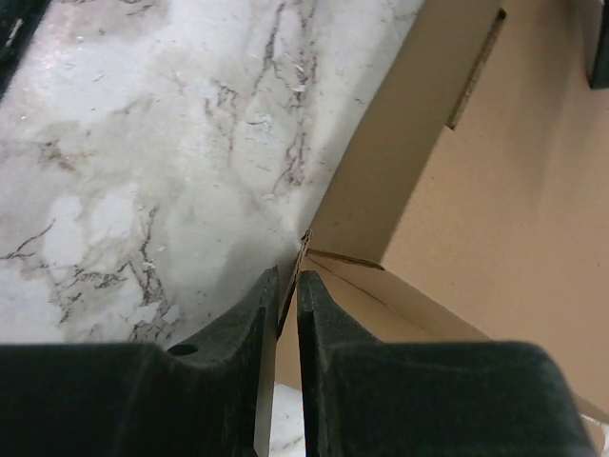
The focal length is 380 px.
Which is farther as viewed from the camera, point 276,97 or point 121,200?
point 276,97

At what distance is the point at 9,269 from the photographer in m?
0.132

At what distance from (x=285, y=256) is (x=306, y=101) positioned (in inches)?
3.02

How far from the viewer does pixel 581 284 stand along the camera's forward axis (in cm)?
19.5

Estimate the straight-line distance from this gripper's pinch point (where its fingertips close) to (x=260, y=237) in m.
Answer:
0.034

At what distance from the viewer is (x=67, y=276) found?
141mm

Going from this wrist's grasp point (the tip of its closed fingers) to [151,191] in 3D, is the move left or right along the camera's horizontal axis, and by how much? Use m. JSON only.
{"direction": "left", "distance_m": 0.057}

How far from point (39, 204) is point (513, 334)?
20.3 centimetres

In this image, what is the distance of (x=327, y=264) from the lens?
6.79 inches

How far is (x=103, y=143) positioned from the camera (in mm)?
144

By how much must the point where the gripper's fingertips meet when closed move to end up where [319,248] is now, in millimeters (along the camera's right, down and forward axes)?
(13, -10, 23)

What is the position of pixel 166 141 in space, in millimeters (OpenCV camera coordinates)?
(-58, -37, 154)

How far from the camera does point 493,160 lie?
0.156 metres

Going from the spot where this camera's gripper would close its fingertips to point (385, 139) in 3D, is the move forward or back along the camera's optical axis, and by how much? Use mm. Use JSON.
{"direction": "forward", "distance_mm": 22}

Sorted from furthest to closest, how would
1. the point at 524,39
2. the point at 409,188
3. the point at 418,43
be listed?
the point at 418,43 > the point at 524,39 > the point at 409,188

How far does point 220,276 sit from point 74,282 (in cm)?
5.7

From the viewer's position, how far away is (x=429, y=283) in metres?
0.143

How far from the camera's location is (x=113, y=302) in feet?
0.488

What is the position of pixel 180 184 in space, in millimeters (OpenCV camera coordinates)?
(-53, -19, 158)

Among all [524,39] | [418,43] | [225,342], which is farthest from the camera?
[418,43]

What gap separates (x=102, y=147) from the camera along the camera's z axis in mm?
144

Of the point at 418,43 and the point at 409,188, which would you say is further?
the point at 418,43

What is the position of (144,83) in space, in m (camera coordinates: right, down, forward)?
(-0.065, -0.059, 0.149)

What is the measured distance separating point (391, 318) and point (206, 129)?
0.129 meters

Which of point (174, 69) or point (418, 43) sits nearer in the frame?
point (174, 69)

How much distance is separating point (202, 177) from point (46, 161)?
5.7cm
